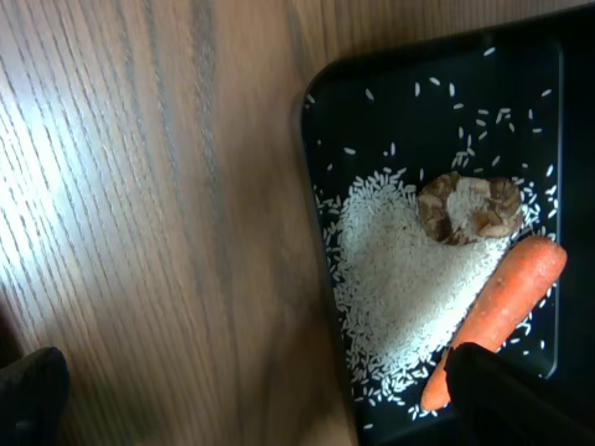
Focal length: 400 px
Operator: the carrot less than 50 centimeters from the end effector fingertips
Robot: Yes
